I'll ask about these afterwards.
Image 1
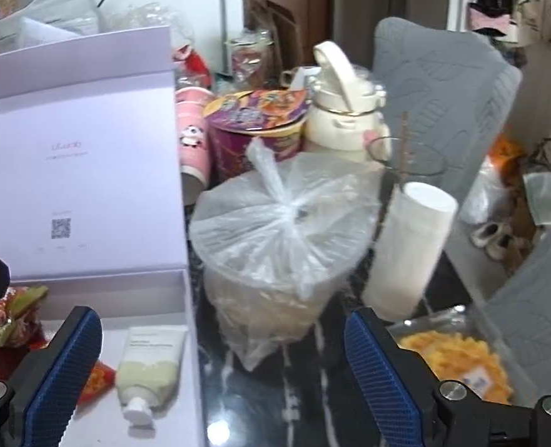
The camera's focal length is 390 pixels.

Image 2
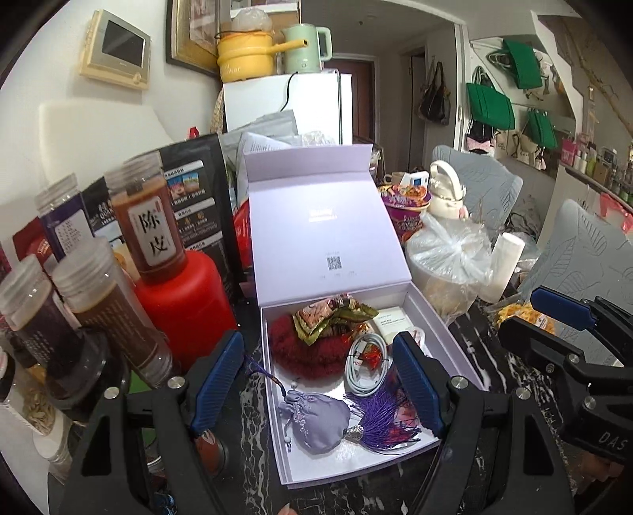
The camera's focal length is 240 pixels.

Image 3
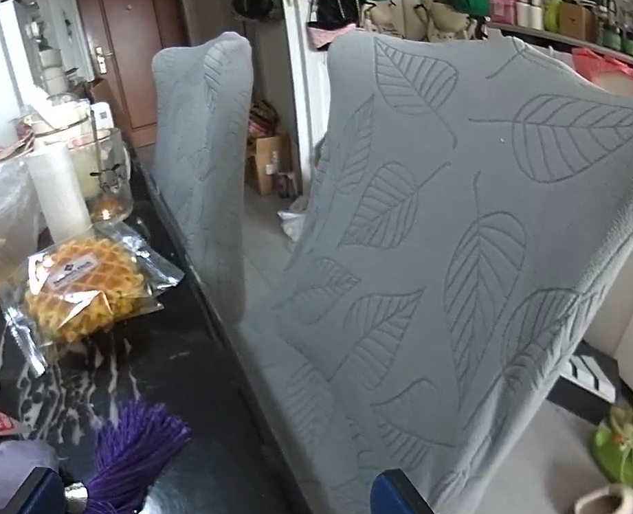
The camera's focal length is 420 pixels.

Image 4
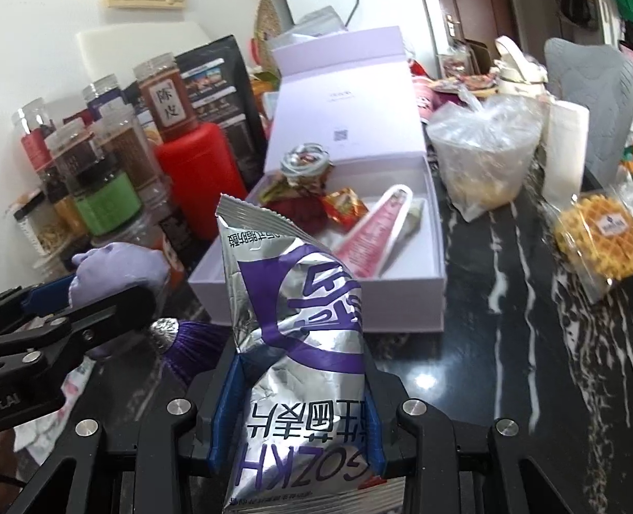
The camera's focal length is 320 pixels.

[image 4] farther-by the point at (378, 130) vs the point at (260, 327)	301 mm
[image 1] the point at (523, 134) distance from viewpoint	1814 mm
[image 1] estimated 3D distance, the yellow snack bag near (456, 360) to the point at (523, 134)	2112 mm
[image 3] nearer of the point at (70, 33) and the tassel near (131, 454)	The tassel near (131, 454)
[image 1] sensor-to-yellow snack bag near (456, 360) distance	244 mm
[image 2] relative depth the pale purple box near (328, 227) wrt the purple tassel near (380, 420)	150 mm
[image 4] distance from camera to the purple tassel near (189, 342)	136 mm
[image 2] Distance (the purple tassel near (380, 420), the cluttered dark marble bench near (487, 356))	202 mm
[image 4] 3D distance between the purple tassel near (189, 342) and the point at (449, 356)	188 mm
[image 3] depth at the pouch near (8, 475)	149 mm
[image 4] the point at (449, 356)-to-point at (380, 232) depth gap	91 mm
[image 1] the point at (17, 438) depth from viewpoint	58 mm
